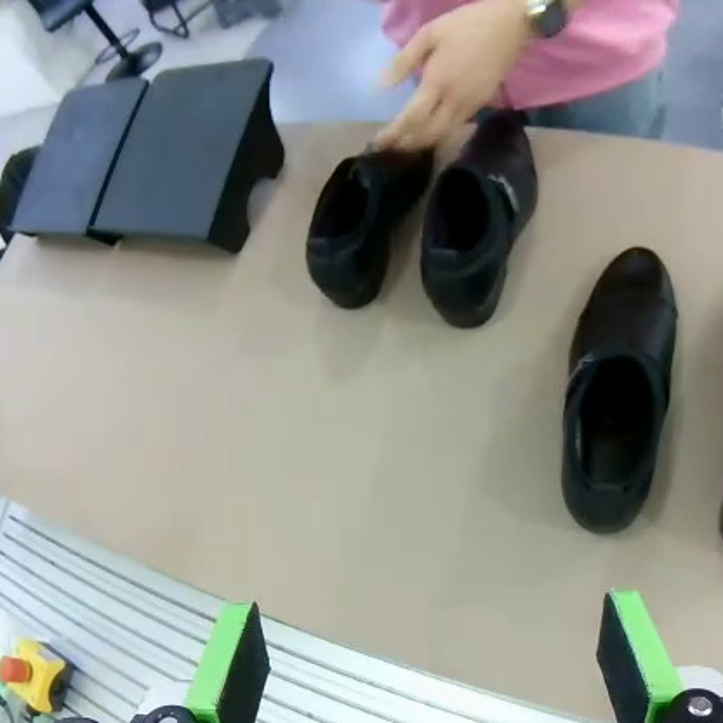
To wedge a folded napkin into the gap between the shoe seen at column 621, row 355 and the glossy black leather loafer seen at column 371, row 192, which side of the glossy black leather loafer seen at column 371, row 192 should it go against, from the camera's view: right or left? Right.
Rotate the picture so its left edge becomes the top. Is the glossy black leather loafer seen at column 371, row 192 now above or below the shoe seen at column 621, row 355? Above.
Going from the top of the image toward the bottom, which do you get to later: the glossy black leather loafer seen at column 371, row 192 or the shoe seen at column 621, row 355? The shoe.
